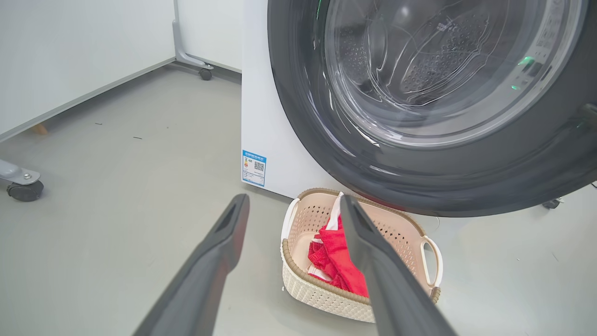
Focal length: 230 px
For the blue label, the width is 63 mm.
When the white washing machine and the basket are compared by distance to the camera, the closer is the basket.
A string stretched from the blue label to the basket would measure 335 mm.
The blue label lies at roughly 592 mm from the camera.
